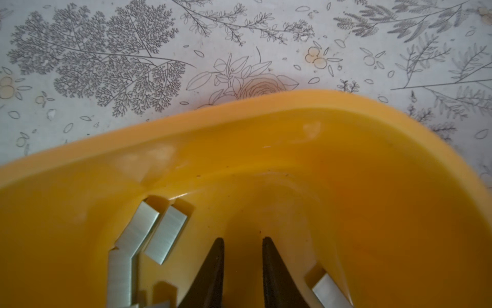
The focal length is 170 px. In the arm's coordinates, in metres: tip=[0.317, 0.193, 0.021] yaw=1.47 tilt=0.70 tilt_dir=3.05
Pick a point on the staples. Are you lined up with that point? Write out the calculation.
Staples: pixel (164, 234)
Where the gripper would land if it went straight down: (241, 245)
Offset right in the picture ≈ -0.043 m
Offset up in the picture ≈ 0.007 m
Picture right, in the arm's axes = (cos(yaw), sin(yaw)) = (cos(1.47), sin(1.47)) = (0.101, 0.995)
Picture up, in the arm's axes = (-sin(yaw), cos(yaw)) = (-0.995, 0.101)
Move = offset right × picture right + offset up × picture up = -0.043 × (0.101, 0.995) + 0.007 × (-0.995, 0.101) = (-0.011, -0.042) m
New position = tip + move = (0.317, 0.193) + (-0.011, -0.042) = (0.306, 0.151) m
Length of the move = √((-0.011)² + (-0.042)²) = 0.043 m
Lined up (within 0.02 m)? 0.043 ≥ 0.02, so no
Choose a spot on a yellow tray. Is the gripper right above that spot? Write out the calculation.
Yellow tray: pixel (240, 106)
Where the gripper would land if it went straight down: (241, 245)
Offset right in the picture ≈ 0.000 m
Offset up in the picture ≈ 0.049 m
Picture right, in the arm's axes = (cos(yaw), sin(yaw)) = (cos(1.47), sin(1.47)) = (0.101, 0.995)
Picture up, in the arm's axes = (-sin(yaw), cos(yaw)) = (-0.995, 0.101)
Move = offset right × picture right + offset up × picture up = 0.000 × (0.101, 0.995) + 0.049 × (-0.995, 0.101) = (-0.049, 0.005) m
New position = tip + move = (0.317, 0.193) + (-0.049, 0.005) = (0.268, 0.198) m
Length of the move = √((-0.049)² + 0.005²) = 0.049 m
Lined up (within 0.02 m)? 0.049 ≥ 0.02, so no
